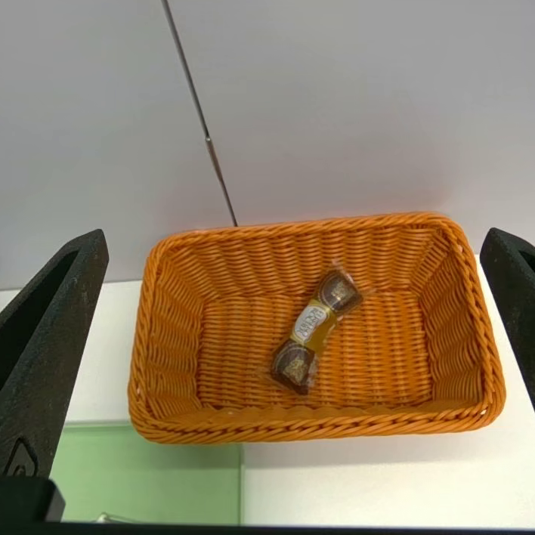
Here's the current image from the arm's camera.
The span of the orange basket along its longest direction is 29.5 centimeters.
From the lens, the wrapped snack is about 44.6 centimeters away.
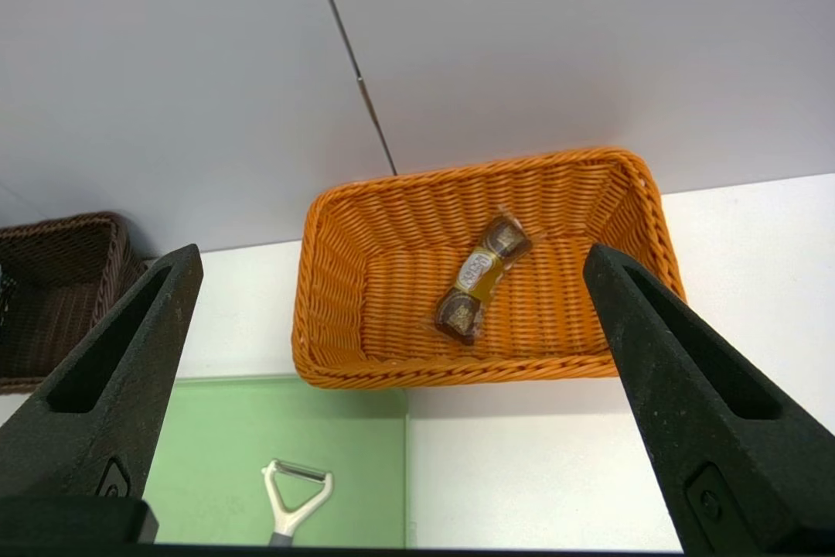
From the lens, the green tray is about 49.4 centimeters away.
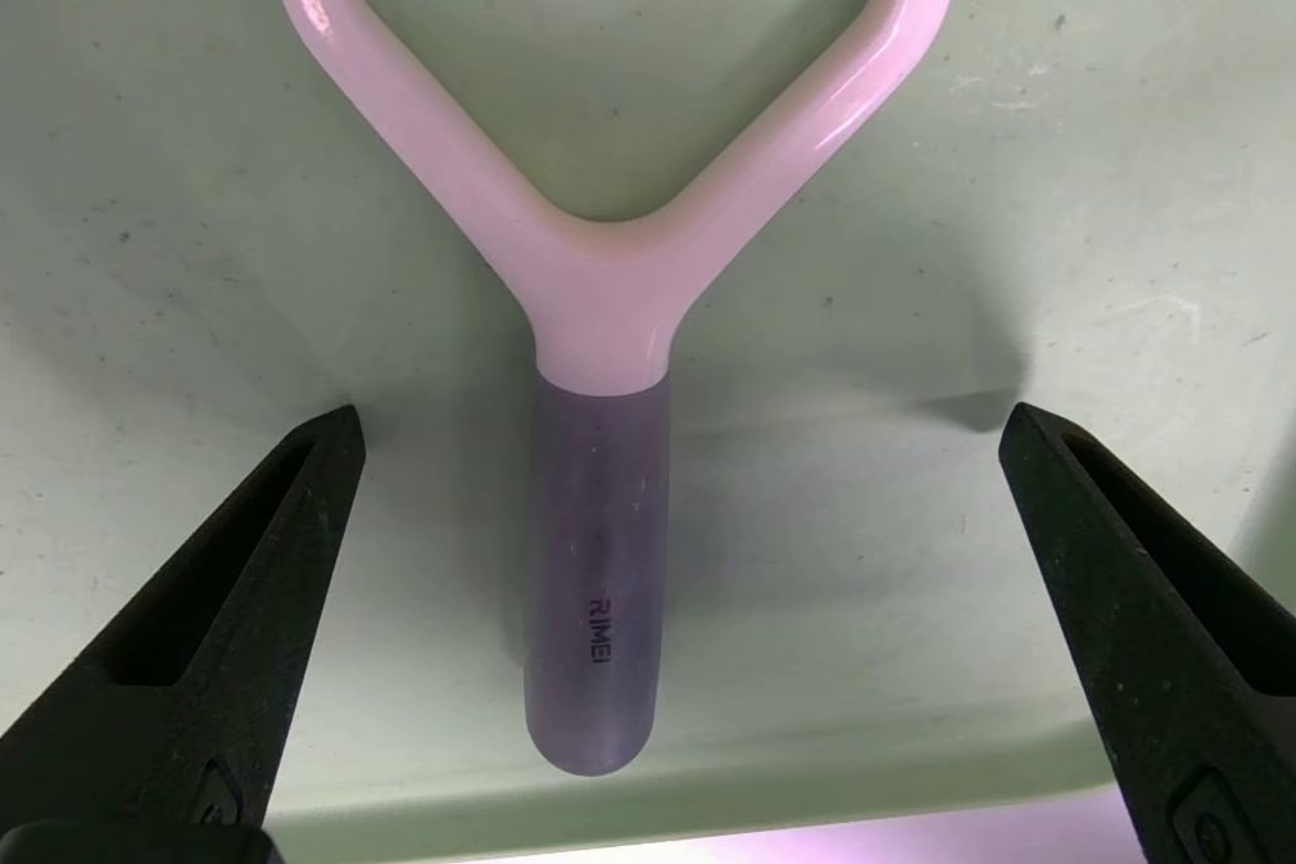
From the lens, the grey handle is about 12.0 centimeters away.
